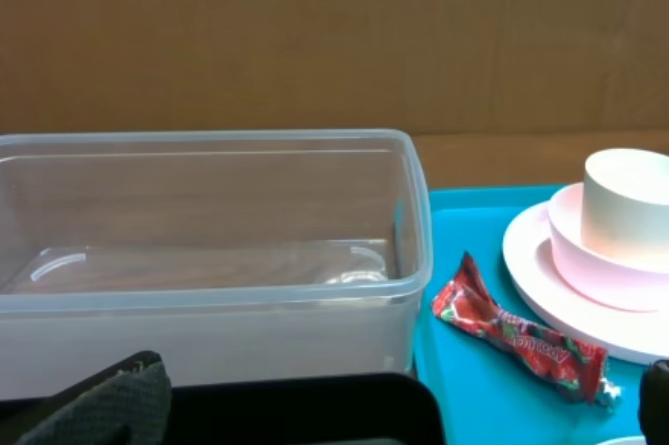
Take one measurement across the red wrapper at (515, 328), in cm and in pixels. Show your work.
Real size ≈ 13.2 cm
Endpoints: (449, 283), (619, 400)
Apparent size = √((619 - 449)² + (400 - 283)²) = 206 px
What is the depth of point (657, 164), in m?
0.336
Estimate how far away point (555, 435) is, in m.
0.263
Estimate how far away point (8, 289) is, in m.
0.357
